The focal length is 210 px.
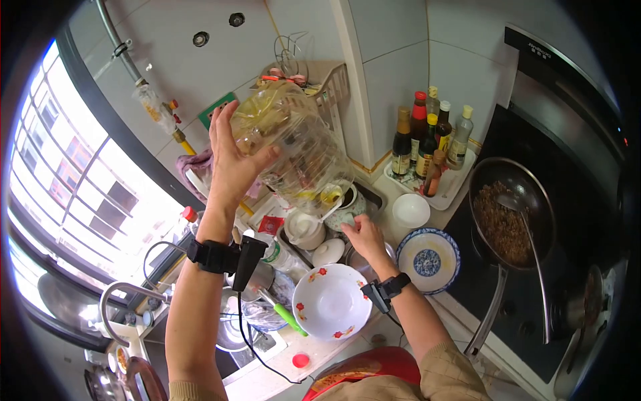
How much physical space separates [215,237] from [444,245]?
1.771 feet

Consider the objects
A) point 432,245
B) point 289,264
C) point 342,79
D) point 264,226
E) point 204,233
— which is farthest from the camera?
point 264,226

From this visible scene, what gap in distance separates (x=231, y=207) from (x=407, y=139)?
51.8cm

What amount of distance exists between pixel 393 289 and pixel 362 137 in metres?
0.408

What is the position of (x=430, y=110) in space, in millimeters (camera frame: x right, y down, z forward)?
(396, -348, 597)

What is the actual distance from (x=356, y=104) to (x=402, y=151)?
217 millimetres

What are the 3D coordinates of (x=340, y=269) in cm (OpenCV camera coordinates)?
(5.3, 15.8, 50.2)

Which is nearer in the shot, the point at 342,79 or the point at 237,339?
the point at 342,79

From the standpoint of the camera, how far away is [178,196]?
525mm

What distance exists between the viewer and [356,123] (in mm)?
519

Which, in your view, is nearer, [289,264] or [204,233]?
[204,233]

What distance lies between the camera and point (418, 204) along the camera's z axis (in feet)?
1.759

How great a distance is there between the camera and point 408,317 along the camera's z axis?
0.295 meters

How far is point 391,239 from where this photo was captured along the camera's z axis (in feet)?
1.847

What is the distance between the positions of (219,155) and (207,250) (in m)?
0.116

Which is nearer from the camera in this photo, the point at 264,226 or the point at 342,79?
the point at 342,79

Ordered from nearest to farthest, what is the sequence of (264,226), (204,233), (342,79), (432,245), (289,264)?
(204,233) < (342,79) < (432,245) < (289,264) < (264,226)

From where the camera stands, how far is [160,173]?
0.489 m

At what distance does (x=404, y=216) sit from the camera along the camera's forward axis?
1.792 ft

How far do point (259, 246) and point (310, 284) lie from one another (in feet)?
0.987

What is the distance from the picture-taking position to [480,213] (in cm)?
42.1

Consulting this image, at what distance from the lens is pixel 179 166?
1.210 ft

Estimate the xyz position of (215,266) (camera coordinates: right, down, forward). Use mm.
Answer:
(-118, 67, 205)
